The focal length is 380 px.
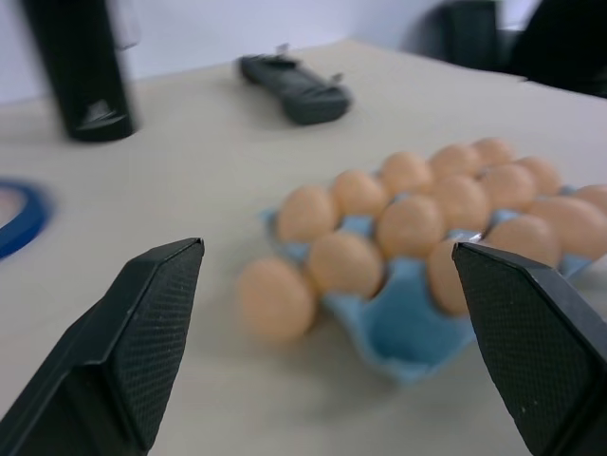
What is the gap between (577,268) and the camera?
0.693 feet

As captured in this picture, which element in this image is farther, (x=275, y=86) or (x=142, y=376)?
(x=275, y=86)

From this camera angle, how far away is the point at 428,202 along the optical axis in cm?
22.4

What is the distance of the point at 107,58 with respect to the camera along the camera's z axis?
1.215 ft

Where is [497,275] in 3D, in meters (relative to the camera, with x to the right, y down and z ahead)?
(0.043, 0.010, 0.082)

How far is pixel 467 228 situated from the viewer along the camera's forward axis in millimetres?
228

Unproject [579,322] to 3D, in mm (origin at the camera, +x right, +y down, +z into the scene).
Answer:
(46, 16, 61)

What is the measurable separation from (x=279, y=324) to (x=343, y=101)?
0.343 metres

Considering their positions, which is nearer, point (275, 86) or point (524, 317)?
point (524, 317)

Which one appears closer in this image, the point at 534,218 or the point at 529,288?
the point at 529,288

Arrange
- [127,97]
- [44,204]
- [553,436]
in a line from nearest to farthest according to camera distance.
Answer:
1. [553,436]
2. [44,204]
3. [127,97]

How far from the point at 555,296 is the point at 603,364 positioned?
1.3 centimetres

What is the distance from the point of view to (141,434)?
6.5cm

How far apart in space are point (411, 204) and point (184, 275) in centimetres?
16.6

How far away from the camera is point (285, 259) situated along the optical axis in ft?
0.701

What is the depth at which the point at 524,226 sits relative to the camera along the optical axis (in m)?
0.217

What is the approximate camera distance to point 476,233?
22.8 centimetres

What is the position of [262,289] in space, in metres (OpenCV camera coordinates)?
(-0.020, 0.030, 0.185)

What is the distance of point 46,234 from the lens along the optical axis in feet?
0.892

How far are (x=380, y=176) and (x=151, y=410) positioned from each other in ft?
0.785

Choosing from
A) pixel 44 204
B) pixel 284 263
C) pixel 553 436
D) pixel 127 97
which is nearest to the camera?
pixel 553 436

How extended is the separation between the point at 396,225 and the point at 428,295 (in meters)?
0.046
